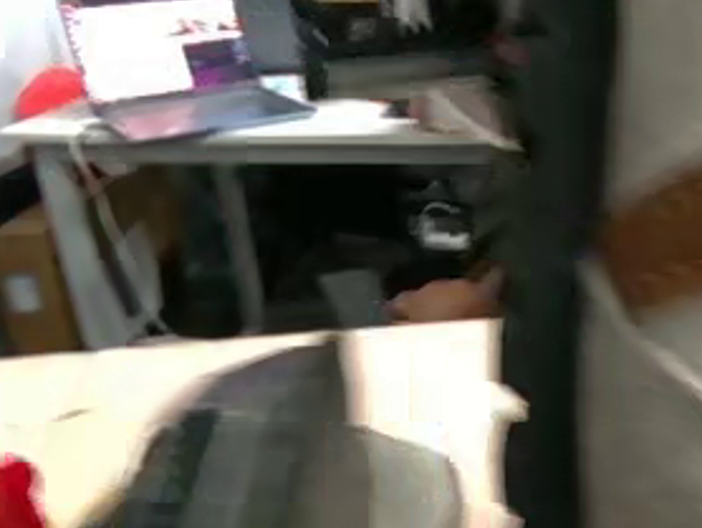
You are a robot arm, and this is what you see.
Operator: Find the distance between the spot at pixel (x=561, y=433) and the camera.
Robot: Approximately 9.5 cm.
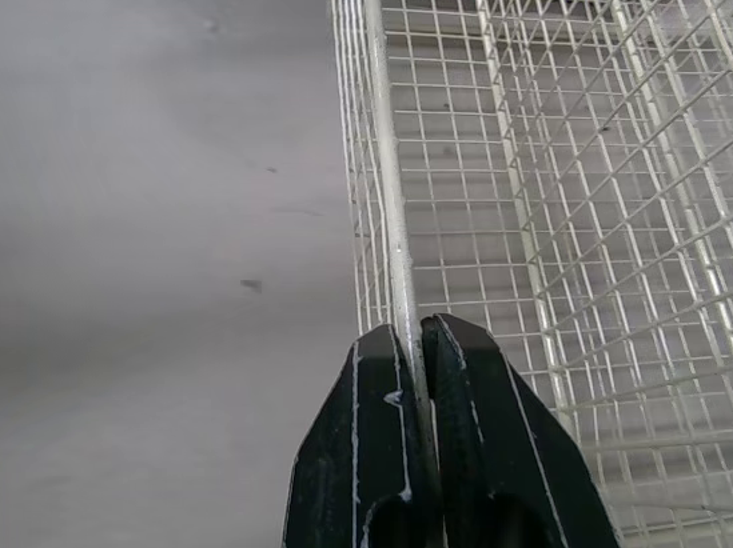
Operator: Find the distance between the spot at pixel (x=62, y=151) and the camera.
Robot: Approximately 20.3 cm.
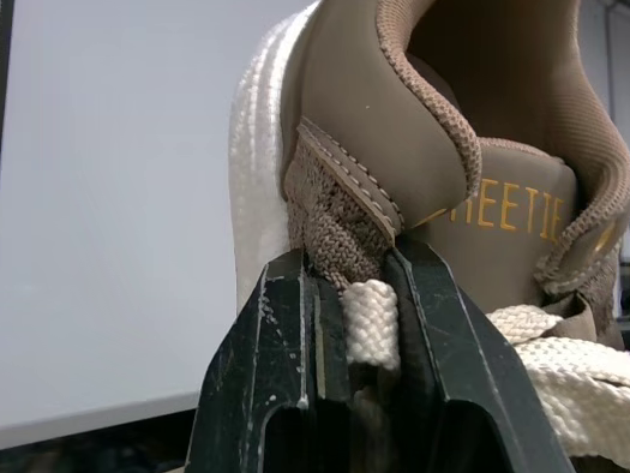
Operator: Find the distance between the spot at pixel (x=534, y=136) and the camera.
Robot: Approximately 12.7 cm.
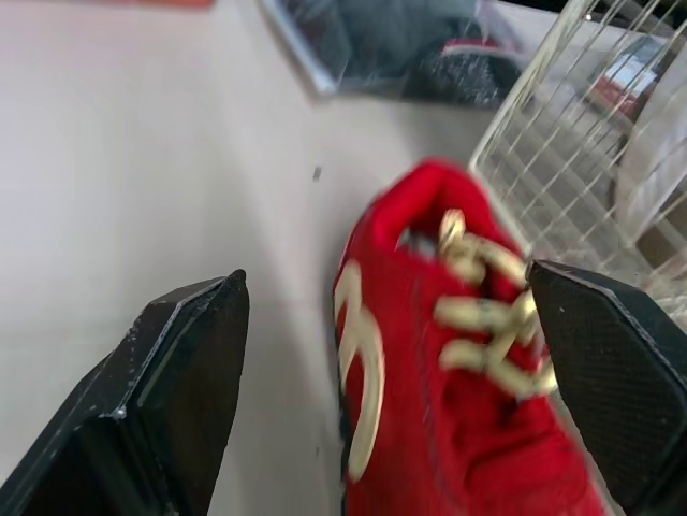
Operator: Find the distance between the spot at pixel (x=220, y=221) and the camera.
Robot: Approximately 18.0 cm.
